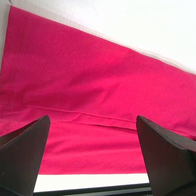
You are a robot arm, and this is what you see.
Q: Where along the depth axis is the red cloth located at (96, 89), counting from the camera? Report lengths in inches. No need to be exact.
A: around 9 in
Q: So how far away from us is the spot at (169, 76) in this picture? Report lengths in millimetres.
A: around 258 mm
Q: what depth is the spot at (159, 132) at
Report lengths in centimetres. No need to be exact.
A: around 10 cm
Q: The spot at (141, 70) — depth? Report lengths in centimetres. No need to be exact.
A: around 24 cm
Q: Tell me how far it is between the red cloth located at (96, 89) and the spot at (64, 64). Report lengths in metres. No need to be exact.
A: around 0.06 m
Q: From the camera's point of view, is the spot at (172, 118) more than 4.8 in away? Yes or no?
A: yes
